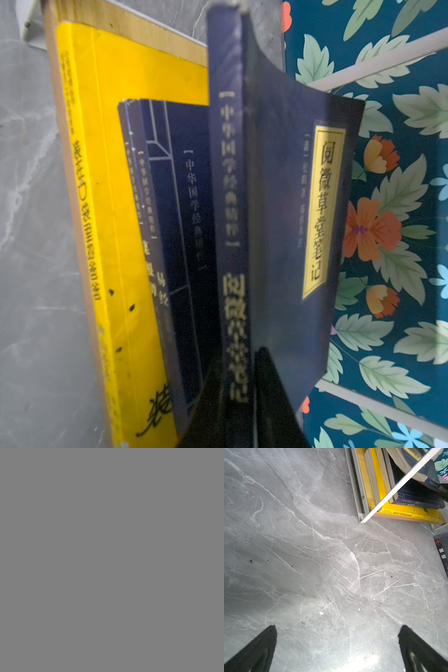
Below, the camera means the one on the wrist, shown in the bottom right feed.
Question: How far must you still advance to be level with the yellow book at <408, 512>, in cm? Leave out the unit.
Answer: 23.2

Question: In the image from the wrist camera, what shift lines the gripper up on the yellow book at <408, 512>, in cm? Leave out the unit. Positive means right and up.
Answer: 16.1, 5.3

